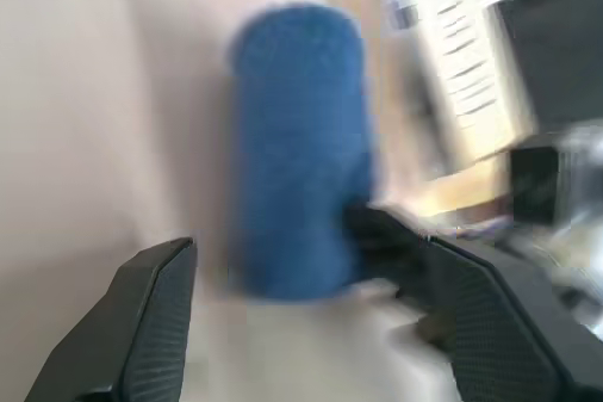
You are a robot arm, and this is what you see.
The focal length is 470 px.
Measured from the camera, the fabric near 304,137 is 14.7 cm away.
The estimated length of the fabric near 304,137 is 8.8 cm.
